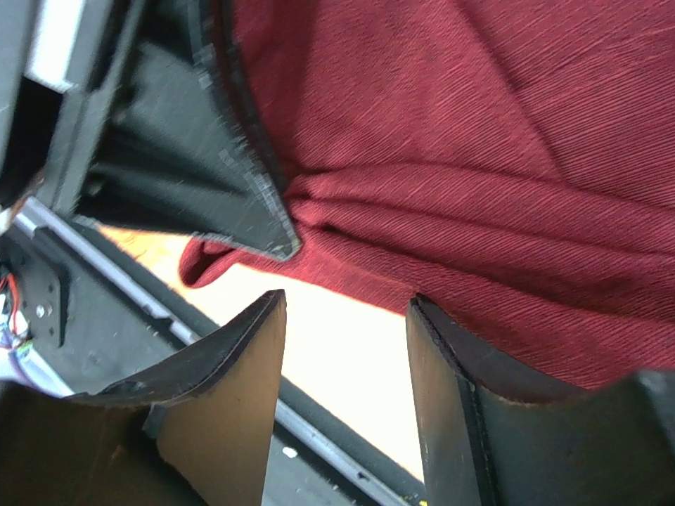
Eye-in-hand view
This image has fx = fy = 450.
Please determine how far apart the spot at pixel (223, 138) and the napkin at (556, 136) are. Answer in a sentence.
Measured point to point, the spot at pixel (223, 138) and the napkin at (556, 136) are 9.8 cm apart.

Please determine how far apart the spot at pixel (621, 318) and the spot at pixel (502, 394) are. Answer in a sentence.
Measured point to point, the spot at pixel (621, 318) and the spot at pixel (502, 394) are 6.3 cm apart.

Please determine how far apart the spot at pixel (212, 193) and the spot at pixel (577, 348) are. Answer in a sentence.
Measured point to point, the spot at pixel (212, 193) and the spot at pixel (577, 348) are 12.1 cm apart.

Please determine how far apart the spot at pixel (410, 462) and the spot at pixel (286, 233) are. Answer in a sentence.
Measured point to point, the spot at pixel (410, 462) and the spot at pixel (286, 233) are 11.1 cm apart.

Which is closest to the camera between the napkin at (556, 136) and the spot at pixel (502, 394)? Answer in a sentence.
Of the two, the napkin at (556, 136) and the spot at pixel (502, 394), the one nearest the camera is the spot at pixel (502, 394).

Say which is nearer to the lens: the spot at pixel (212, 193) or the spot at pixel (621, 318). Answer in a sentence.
The spot at pixel (212, 193) and the spot at pixel (621, 318) differ in depth, and the closer of them is the spot at pixel (621, 318).

